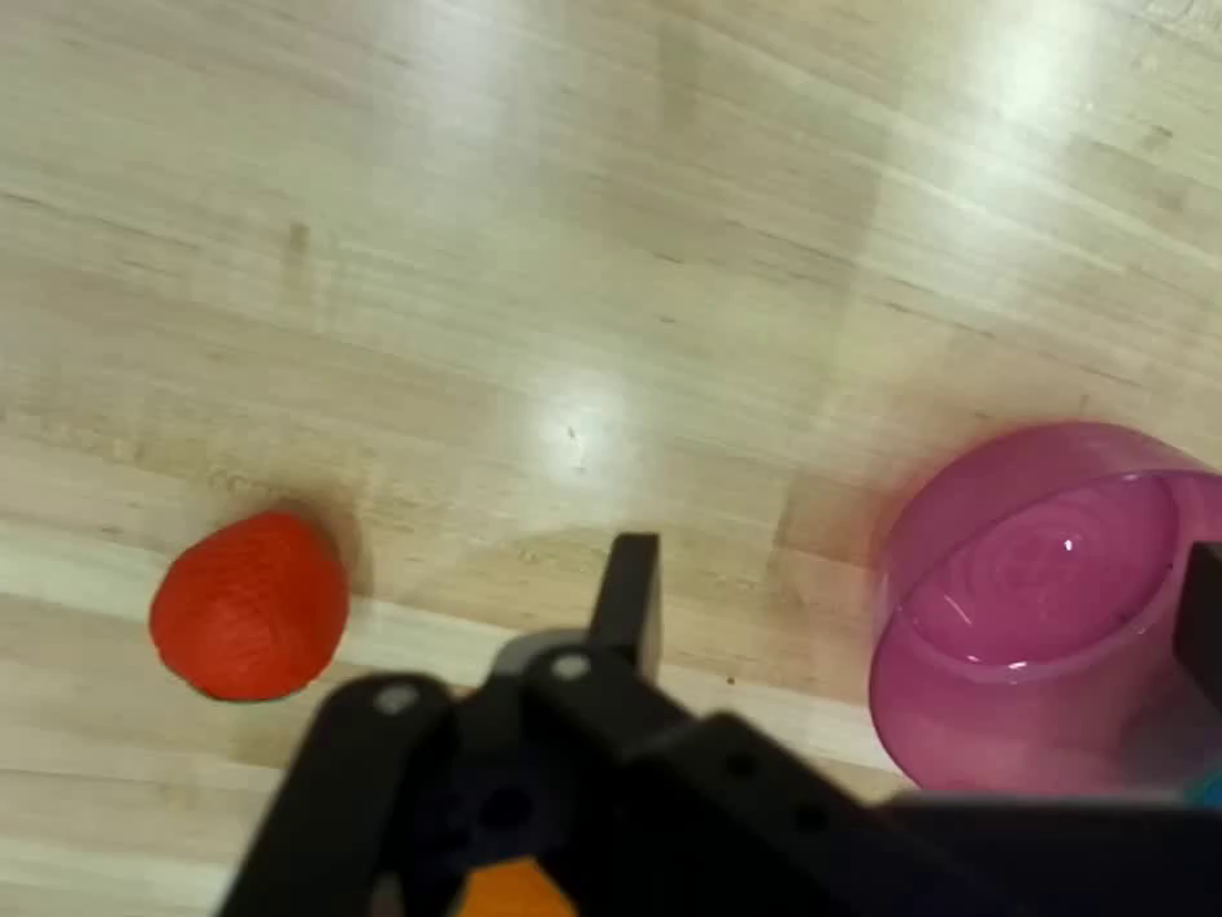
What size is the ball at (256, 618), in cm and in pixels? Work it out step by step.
Actual size ≈ 4.4 cm
Opposite edges: (213, 532), (293, 693)
Size in pixels = sqrt((293 - 213)^2 + (693 - 532)^2) = 180 px
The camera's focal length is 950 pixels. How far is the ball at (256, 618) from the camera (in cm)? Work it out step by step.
Distance = focal length * actual size / size in pixels = 950 * 4.4 / 180 = 23.2 cm
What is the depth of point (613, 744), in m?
0.096
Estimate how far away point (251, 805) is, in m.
0.313
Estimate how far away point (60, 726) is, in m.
0.288
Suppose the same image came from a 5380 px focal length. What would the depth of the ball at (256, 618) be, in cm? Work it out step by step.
Distance = focal length * actual size / size in pixels = 5380 * 4.4 / 180 = 131.5 cm
